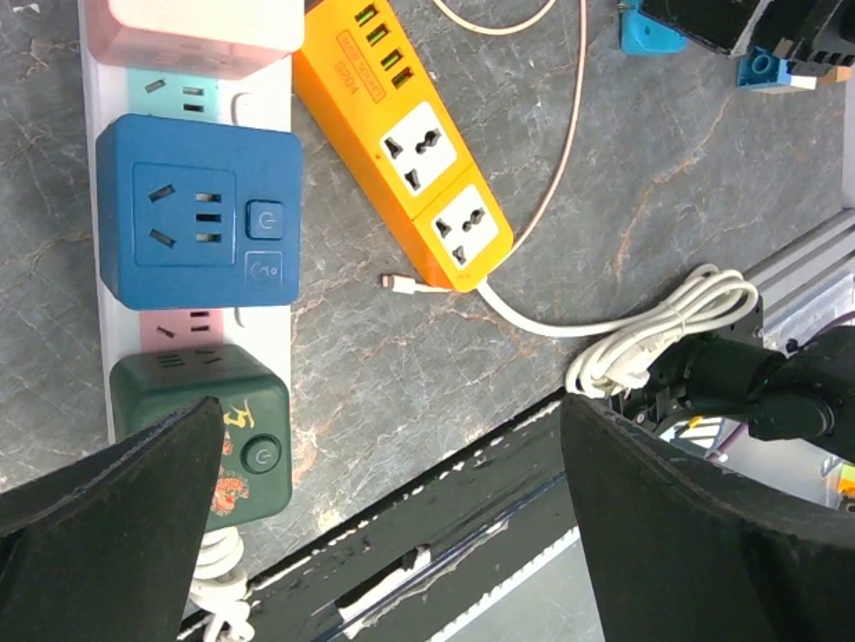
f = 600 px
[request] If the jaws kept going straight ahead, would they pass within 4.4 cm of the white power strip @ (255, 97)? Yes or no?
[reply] no
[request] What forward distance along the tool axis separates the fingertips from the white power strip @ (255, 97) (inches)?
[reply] 6.0 in
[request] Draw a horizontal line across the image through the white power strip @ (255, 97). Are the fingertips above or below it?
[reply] below
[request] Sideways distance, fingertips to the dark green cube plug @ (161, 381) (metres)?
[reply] left by 0.078 m
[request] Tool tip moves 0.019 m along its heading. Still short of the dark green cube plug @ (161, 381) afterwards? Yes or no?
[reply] yes
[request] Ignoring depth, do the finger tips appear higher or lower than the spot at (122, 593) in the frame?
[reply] higher
